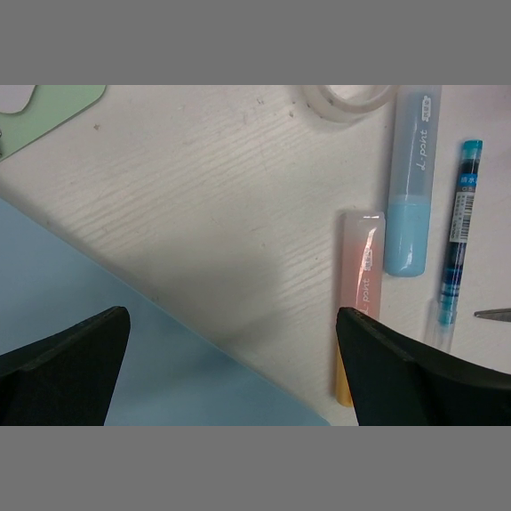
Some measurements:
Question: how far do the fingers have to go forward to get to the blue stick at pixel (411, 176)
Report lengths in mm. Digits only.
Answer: 80

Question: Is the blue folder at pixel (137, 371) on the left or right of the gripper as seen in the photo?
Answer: left

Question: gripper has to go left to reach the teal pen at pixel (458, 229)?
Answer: no

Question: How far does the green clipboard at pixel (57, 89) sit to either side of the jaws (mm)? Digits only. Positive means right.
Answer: -85

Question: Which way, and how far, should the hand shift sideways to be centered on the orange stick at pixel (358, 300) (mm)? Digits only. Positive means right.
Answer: 71

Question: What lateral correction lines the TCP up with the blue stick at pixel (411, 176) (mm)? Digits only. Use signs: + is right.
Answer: 97

